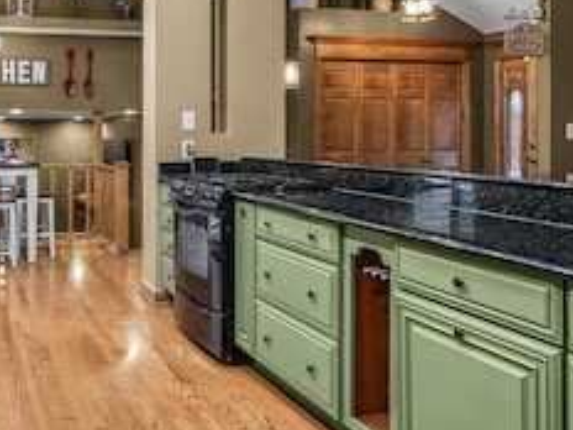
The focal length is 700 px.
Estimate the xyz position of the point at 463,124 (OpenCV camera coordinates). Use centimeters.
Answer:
(192, -109, 897)

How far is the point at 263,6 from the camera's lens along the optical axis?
477cm

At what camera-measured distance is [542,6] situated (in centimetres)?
670

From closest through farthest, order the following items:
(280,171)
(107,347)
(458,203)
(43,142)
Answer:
(458,203), (107,347), (280,171), (43,142)

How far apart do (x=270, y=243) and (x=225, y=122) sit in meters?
1.73

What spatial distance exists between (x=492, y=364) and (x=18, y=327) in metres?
2.77

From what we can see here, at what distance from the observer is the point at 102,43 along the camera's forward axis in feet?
24.1

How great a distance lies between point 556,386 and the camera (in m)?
1.88

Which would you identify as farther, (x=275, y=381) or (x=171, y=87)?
(x=171, y=87)

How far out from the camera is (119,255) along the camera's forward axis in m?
6.45

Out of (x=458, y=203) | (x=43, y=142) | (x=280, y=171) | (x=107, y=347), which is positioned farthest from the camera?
(x=43, y=142)

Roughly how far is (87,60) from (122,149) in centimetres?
106

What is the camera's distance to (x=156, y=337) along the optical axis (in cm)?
397

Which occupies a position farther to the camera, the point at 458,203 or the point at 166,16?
the point at 166,16

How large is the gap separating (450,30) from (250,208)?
19.2 feet

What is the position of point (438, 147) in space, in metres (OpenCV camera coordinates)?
(1.63, -0.83, 8.88)

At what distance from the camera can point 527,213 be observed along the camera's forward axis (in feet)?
9.17

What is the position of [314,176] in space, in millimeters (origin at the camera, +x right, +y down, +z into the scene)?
(123, -226, 4135)

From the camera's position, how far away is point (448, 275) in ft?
7.21

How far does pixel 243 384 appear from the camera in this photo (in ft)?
11.1

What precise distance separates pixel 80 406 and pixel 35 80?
199 inches

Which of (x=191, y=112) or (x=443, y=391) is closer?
(x=443, y=391)

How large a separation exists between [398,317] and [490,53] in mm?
6976
